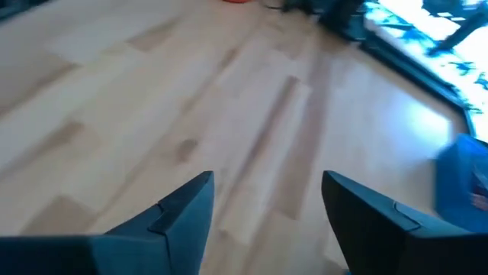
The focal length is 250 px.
Robot, is the blue bin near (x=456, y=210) under 30 centimeters from your finger tips? Write 1 for yes and 0 for no. Answer: 0
